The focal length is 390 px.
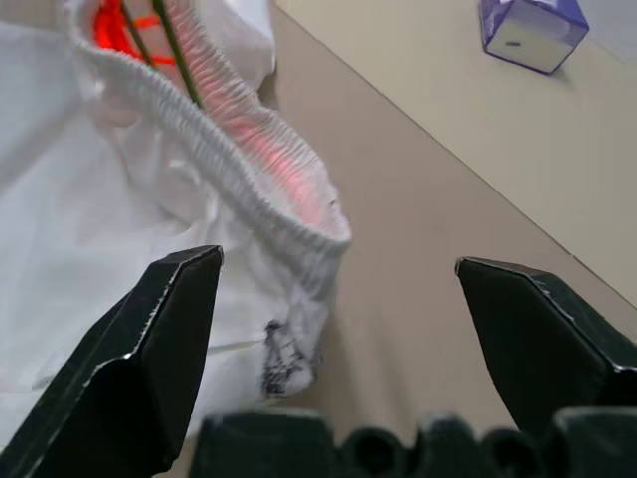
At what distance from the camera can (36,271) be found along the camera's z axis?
18.7cm

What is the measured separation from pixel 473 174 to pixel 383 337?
0.179m

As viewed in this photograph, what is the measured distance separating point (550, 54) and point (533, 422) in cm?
50.6

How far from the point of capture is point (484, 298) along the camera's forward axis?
0.296 feet

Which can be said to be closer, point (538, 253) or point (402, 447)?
point (402, 447)

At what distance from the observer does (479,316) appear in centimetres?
9.3

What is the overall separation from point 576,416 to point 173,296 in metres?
0.063

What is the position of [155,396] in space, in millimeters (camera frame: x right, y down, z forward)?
(-24, 25, 60)

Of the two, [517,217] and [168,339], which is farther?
[517,217]

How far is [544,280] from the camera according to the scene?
2.88 inches

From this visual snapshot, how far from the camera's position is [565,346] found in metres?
0.064

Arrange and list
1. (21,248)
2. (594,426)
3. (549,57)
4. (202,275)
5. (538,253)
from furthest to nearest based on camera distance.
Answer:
(549,57) → (538,253) → (21,248) → (202,275) → (594,426)

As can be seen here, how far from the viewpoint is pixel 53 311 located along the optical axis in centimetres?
18.1

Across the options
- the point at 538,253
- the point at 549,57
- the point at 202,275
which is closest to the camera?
the point at 202,275

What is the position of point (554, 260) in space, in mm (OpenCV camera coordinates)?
(193, 18, 312)

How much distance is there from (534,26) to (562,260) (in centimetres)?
27.6

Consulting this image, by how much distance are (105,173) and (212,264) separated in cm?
18.1

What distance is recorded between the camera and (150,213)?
8.69 inches

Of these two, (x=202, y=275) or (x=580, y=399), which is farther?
(x=202, y=275)

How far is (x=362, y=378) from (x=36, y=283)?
0.176 metres

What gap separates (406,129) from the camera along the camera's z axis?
0.345 metres

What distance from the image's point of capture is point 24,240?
194 millimetres

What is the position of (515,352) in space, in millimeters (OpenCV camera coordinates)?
(40, 23, 77)
